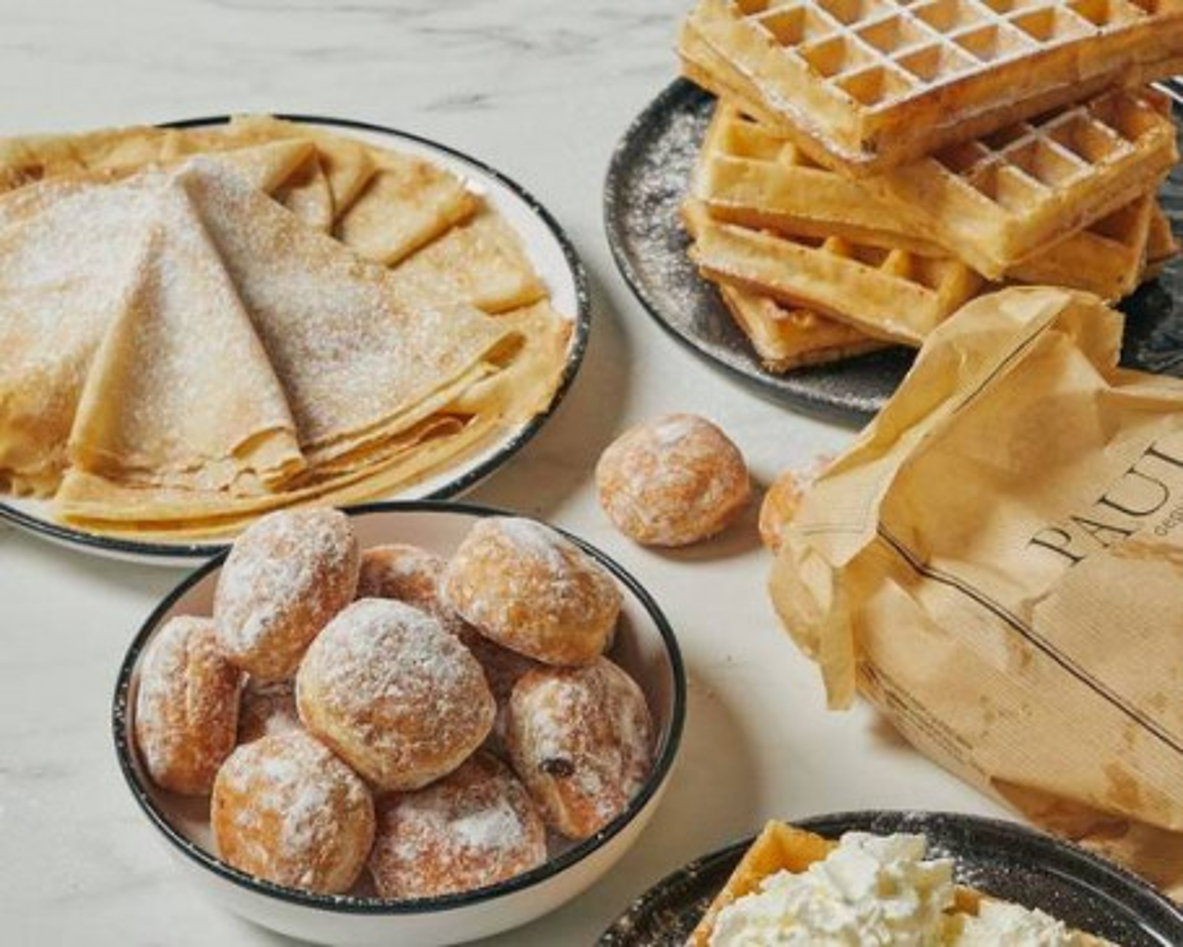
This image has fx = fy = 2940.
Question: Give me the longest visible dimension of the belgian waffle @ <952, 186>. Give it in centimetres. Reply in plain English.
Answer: A ruler laid along the belgian waffle @ <952, 186> would read about 15 cm.

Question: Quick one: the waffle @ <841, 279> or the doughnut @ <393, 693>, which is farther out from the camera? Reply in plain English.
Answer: Given the doughnut @ <393, 693> and the waffle @ <841, 279>, the farther one from the lens is the waffle.

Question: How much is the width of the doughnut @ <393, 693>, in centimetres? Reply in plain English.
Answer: In reality, the doughnut @ <393, 693> is 5 cm wide.

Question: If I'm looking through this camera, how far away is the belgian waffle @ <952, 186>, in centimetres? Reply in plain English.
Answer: The z-distance from the camera to the belgian waffle @ <952, 186> is 94 cm.

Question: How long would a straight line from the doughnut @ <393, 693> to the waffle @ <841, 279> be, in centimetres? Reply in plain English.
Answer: The actual distance between the doughnut @ <393, 693> and the waffle @ <841, 279> is close to 25 cm.

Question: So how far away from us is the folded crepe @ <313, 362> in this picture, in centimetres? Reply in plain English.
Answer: The depth of the folded crepe @ <313, 362> is 97 cm.

